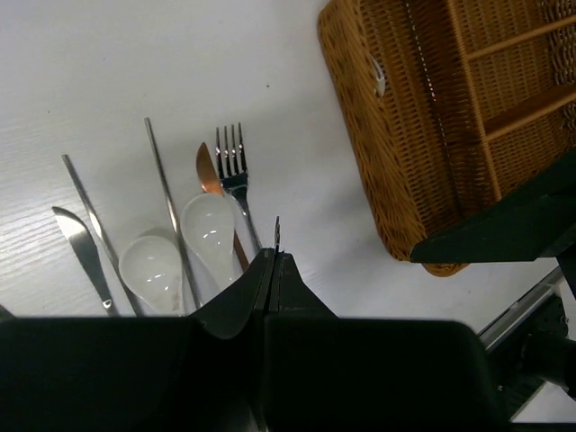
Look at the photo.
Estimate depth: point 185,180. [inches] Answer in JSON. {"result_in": 11.1}
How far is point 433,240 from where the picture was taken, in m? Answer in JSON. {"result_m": 0.176}
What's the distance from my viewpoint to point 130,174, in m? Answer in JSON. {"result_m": 0.265}
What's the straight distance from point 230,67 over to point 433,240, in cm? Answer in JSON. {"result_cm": 21.9}
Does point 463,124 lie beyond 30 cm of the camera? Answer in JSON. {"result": true}
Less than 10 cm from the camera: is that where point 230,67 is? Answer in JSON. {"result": false}
